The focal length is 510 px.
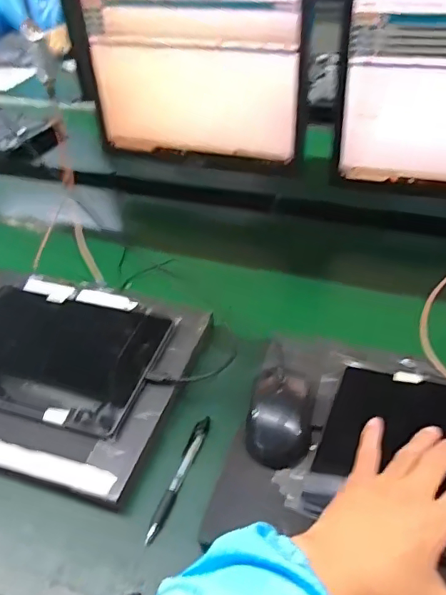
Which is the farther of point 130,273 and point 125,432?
point 130,273

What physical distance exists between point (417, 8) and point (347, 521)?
58.4cm

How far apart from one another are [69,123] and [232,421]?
2.914 feet

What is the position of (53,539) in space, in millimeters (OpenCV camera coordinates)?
(-158, 225, 466)

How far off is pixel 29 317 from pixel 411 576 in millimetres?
490

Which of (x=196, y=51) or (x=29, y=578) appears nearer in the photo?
(x=29, y=578)

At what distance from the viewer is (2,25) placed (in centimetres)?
164.1

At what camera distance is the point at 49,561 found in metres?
0.455

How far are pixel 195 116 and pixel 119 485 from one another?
2.013 ft

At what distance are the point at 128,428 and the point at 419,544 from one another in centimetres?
29.3

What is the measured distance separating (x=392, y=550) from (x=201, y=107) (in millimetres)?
709

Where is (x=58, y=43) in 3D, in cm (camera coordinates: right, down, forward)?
(-48.9, -75.6, 153.9)

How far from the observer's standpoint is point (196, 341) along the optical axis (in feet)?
2.013

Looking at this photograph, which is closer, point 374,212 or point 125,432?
point 125,432

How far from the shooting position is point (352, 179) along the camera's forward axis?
0.792 m

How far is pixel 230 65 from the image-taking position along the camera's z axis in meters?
0.767

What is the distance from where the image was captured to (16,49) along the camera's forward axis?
5.510ft

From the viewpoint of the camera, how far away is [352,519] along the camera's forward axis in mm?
376

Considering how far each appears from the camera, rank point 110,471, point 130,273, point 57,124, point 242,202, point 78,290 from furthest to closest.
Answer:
point 57,124, point 242,202, point 130,273, point 78,290, point 110,471

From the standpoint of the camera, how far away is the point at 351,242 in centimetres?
87.3

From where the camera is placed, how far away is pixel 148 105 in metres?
0.866

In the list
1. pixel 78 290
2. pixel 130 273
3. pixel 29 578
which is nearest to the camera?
pixel 29 578

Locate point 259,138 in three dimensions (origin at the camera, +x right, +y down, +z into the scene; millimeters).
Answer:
(59, -255, 826)
